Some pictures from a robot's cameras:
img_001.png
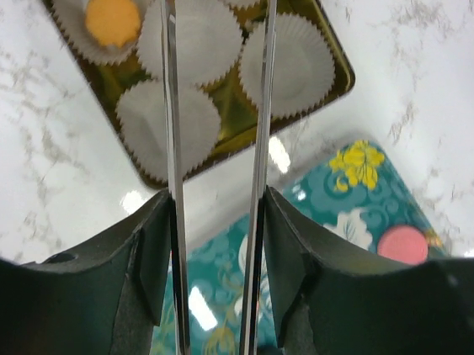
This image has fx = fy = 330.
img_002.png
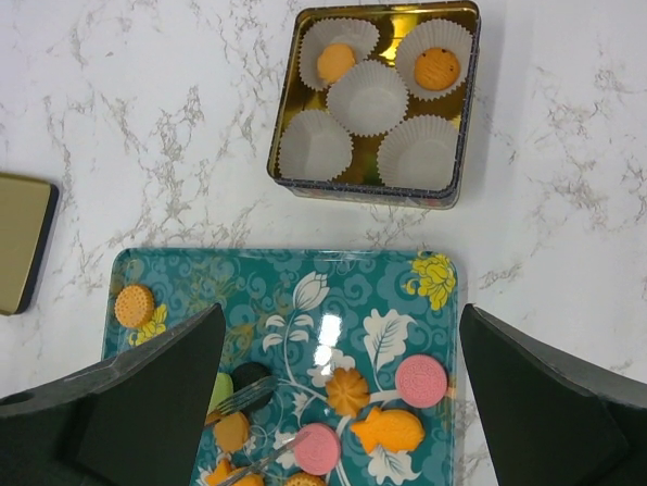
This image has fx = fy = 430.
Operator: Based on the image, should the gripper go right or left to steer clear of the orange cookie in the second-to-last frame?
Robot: Right
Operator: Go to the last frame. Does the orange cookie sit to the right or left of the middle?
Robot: Right
